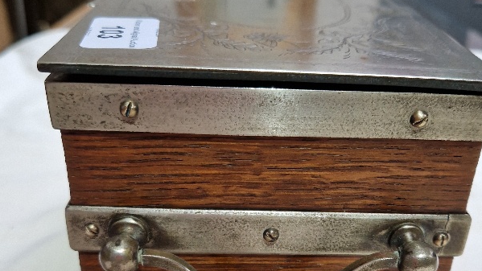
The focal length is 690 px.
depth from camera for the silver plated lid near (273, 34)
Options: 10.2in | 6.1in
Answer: 10.2in
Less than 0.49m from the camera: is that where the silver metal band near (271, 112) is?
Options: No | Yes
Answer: Yes
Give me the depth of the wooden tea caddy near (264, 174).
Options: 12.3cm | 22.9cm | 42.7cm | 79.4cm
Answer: 22.9cm
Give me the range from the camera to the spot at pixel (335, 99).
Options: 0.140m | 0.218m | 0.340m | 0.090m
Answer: 0.218m
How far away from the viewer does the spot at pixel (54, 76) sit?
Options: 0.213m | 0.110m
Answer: 0.213m
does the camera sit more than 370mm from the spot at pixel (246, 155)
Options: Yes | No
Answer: No
